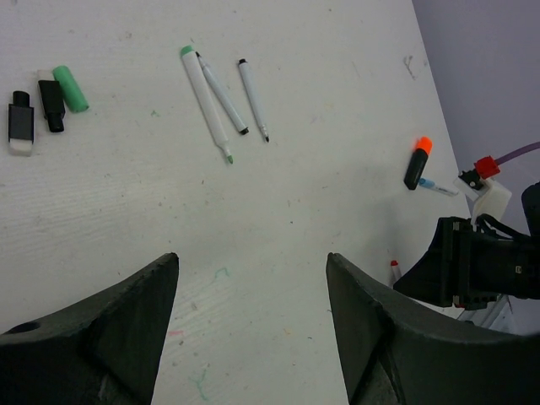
distance from camera to the green cap located at column 71, row 89?
1: 229 mm
2: 156 mm
3: 335 mm
4: 492 mm
1: 229 mm

distance from camera to the spot at column 265, row 307?
1: 312 mm
2: 574 mm
1: 312 mm

distance from camera to the spot at column 464, row 30?
1: 1032 mm
2: 625 mm
2: 625 mm

